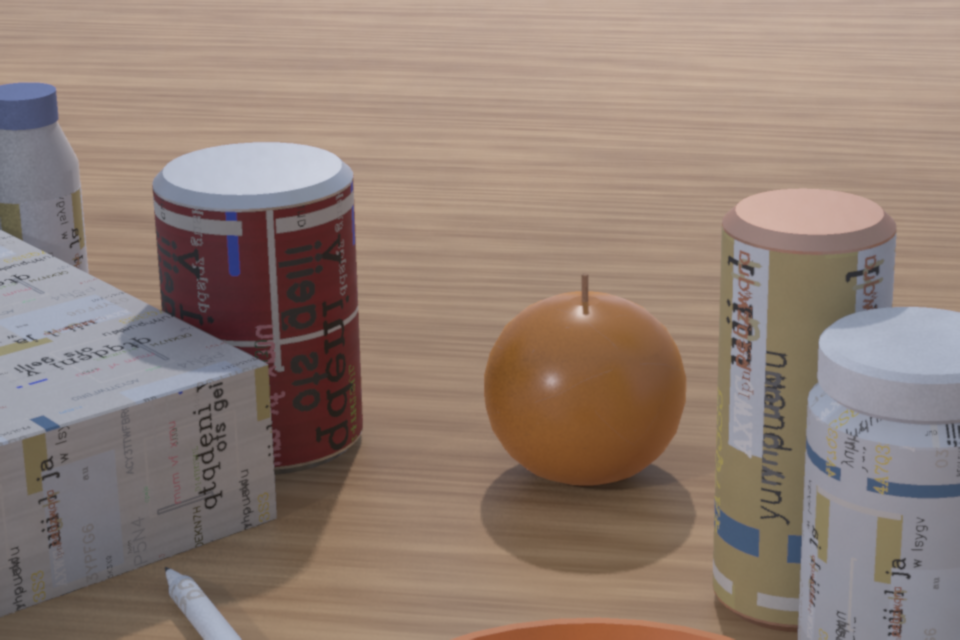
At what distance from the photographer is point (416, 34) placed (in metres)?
1.450

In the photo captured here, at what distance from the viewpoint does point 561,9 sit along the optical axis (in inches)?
59.58

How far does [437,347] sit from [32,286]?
184mm

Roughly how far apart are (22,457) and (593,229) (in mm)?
433

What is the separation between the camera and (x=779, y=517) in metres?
0.663

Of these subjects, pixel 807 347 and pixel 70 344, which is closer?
pixel 807 347

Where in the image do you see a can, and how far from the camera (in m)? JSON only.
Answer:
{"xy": [271, 280], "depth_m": 0.765}

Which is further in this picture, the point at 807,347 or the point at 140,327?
the point at 140,327

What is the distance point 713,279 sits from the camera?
38.87 inches

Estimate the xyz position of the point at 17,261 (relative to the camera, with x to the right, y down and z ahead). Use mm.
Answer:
(-183, -23, 843)

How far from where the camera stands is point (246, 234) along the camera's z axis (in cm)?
75.8

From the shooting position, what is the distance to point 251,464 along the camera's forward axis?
747 millimetres

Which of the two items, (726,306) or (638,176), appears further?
(638,176)

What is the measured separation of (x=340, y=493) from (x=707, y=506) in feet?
0.439

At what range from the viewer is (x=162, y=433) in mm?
719

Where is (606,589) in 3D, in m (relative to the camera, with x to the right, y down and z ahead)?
(0.042, 0.090, 0.709)

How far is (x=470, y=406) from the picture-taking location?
0.854 m

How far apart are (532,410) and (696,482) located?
2.96 inches
